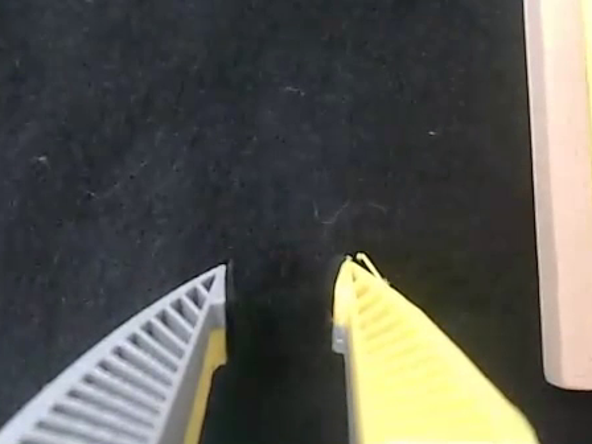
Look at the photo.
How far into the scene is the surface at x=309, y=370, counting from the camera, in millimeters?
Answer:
Roughly 137 mm from the viewpoint.
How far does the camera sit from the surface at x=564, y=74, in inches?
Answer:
I'd say 5.4 in.
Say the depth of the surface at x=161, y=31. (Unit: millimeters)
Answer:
The depth is 139 mm.
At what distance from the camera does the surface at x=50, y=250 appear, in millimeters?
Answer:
Somewhere near 135 mm.
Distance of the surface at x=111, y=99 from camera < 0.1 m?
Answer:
No.
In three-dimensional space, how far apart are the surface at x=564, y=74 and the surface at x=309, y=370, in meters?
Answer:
Best guess: 0.088 m.
